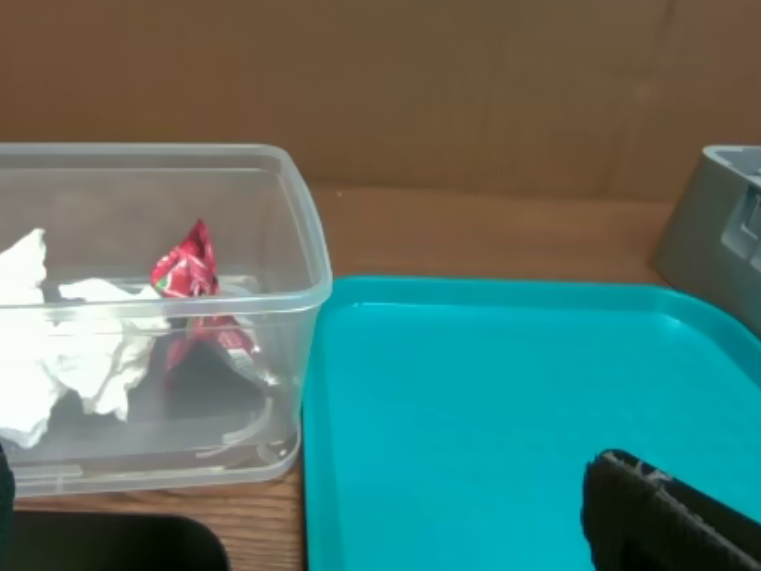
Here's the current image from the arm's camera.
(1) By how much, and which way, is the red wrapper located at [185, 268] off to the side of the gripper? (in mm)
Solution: 77 millimeters to the left, roughly.
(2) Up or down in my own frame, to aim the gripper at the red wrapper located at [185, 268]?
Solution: Move down.
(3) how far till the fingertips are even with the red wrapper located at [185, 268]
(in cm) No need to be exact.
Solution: Roughly 28 centimeters ahead of the tips.
